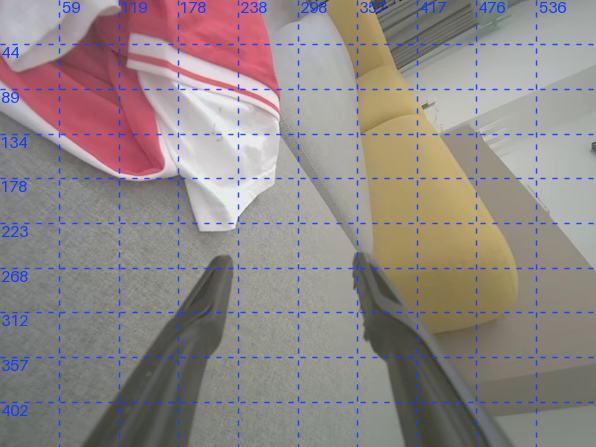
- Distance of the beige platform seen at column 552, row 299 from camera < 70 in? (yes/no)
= yes
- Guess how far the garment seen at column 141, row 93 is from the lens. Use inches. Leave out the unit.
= 7
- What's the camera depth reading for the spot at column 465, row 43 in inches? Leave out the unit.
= 117
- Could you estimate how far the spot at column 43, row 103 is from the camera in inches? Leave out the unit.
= 6
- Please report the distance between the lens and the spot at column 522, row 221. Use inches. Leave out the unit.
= 45
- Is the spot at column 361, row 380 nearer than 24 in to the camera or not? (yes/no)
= yes
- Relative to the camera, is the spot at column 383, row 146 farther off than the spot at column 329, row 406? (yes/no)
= yes
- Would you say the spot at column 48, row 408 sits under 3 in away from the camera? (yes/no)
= no
